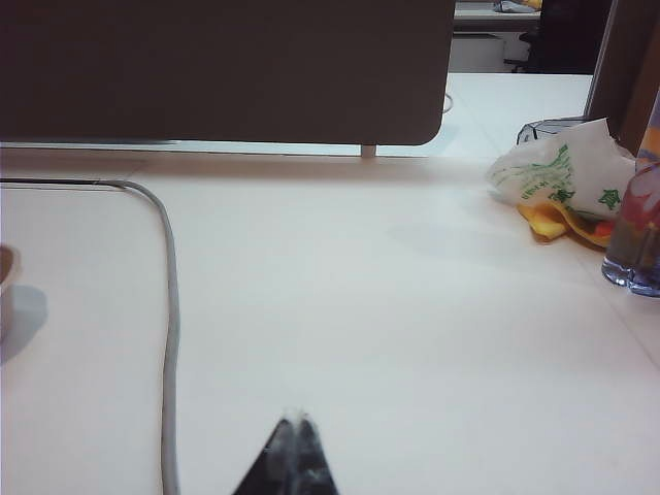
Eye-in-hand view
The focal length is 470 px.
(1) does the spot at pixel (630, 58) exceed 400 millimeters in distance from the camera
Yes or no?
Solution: yes
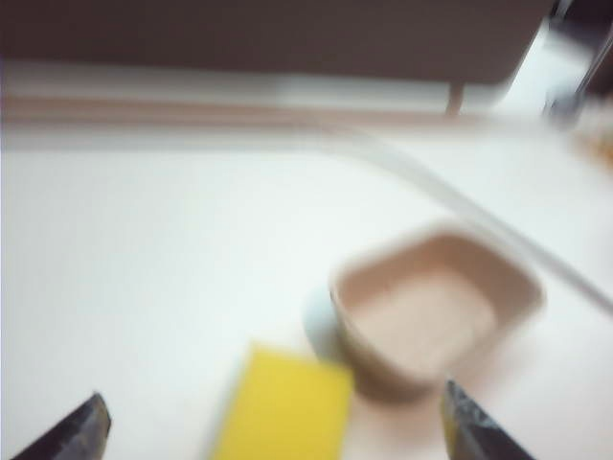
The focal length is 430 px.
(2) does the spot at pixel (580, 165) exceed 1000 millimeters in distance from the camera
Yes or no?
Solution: no
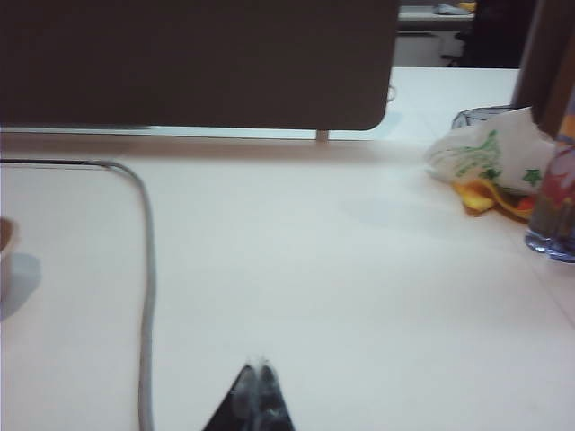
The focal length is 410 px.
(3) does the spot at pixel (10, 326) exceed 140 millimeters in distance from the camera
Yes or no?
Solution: yes
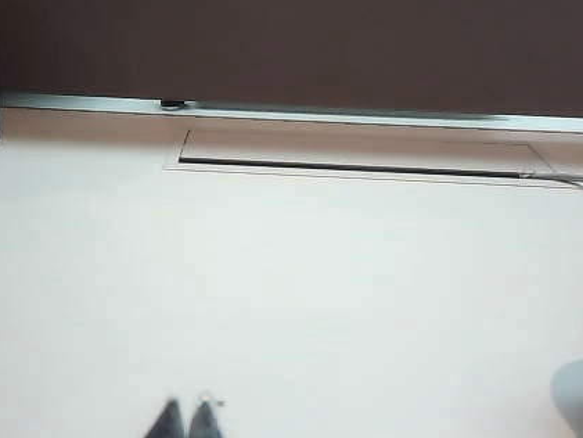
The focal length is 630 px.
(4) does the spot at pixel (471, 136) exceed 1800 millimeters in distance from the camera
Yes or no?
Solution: no
